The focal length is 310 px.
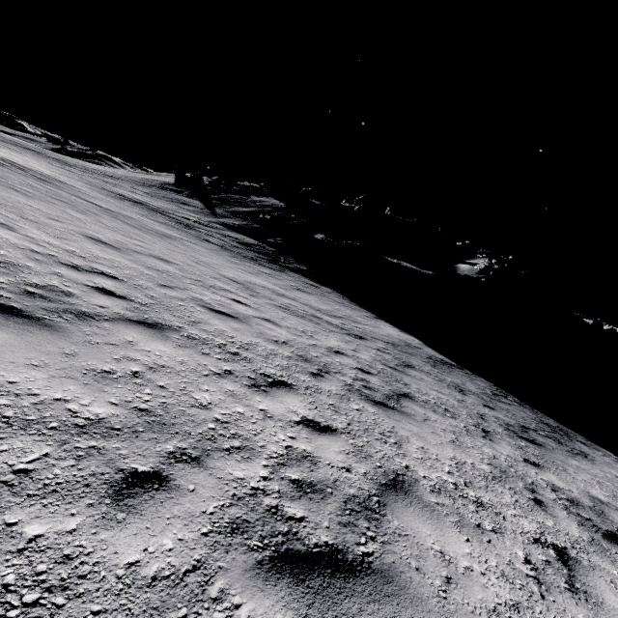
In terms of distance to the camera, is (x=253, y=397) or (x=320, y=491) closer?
(x=320, y=491)

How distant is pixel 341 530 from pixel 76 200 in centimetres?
1580

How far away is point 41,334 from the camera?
3254 millimetres

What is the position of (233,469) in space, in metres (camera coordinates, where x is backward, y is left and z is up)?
(-2.66, 0.65, -1.38)

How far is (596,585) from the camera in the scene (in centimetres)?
345

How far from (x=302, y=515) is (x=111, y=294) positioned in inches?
184

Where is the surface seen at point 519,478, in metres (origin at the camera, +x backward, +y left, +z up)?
(-5.62, -3.84, -3.08)

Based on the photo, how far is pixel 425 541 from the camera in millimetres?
2887

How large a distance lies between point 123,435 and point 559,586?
4.46 m

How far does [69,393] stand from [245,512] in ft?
5.89

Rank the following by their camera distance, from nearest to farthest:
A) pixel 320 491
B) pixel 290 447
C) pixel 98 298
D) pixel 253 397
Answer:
pixel 320 491 → pixel 290 447 → pixel 253 397 → pixel 98 298

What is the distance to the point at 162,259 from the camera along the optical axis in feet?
32.7

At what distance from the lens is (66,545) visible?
161 centimetres

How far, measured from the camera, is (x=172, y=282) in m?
7.85

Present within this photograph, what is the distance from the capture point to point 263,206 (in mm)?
40062

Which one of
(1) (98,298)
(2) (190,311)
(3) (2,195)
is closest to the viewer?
(1) (98,298)

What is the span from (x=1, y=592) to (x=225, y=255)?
1746cm

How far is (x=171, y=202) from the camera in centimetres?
3088

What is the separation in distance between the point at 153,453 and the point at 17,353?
1.64 m

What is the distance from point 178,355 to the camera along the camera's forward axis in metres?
4.22

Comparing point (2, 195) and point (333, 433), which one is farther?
point (2, 195)

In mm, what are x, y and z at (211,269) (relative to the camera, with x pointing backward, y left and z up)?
(-12383, 3889, 1567)

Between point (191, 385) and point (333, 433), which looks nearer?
point (191, 385)
